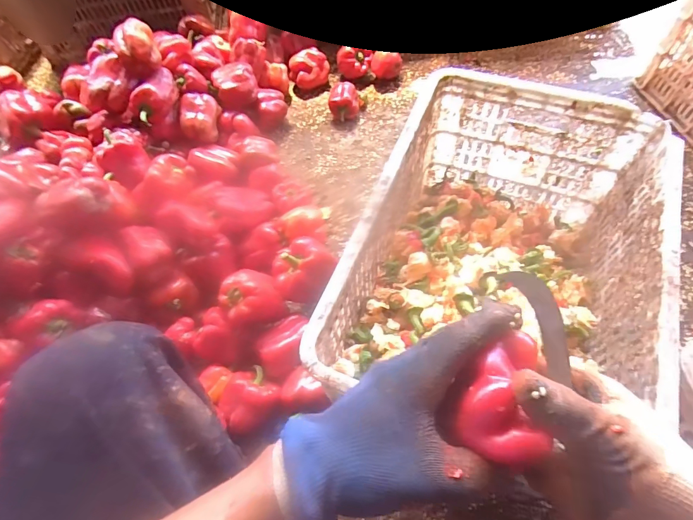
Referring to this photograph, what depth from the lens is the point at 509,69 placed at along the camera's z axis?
1.05 meters

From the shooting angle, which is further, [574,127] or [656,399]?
[574,127]

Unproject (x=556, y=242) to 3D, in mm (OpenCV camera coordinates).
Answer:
(371, -31, 703)

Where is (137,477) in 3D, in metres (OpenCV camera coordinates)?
(-0.145, 0.150, 0.275)

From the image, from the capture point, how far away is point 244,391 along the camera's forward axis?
607mm

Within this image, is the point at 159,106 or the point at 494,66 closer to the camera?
the point at 159,106

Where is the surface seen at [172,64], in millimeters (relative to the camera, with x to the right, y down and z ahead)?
(-390, -437, 891)

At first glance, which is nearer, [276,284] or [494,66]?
[276,284]

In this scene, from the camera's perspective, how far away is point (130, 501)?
0.27 meters

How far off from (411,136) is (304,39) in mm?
735

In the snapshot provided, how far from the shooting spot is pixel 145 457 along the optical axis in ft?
0.91

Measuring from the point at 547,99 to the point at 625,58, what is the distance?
0.65 metres

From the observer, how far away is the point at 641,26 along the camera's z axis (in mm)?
1057

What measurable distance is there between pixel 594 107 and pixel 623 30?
73.5 cm

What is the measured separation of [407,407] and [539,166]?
0.60 m

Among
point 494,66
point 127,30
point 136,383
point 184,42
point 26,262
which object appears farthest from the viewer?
point 494,66

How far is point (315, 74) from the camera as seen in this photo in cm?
105.3

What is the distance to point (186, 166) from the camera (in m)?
0.87

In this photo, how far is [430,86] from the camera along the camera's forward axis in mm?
610

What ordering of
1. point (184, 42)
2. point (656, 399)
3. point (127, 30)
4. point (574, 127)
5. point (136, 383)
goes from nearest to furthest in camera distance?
point (136, 383) → point (656, 399) → point (574, 127) → point (127, 30) → point (184, 42)

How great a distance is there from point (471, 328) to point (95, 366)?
26.1 centimetres

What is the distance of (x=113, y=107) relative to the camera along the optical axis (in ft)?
2.86

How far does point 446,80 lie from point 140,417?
61.2 centimetres
